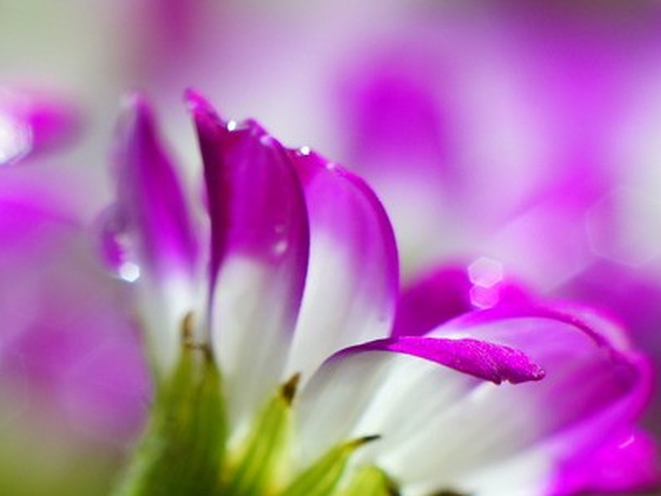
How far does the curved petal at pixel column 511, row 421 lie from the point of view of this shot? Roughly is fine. 5 cm.
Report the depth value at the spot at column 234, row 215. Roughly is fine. Looks like 5 cm.
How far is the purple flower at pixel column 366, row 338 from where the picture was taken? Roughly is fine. Close to 5 cm.
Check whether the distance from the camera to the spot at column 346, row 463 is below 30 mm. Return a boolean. False
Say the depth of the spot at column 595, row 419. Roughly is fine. 5 cm, roughly.
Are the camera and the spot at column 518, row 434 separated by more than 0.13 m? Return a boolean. False
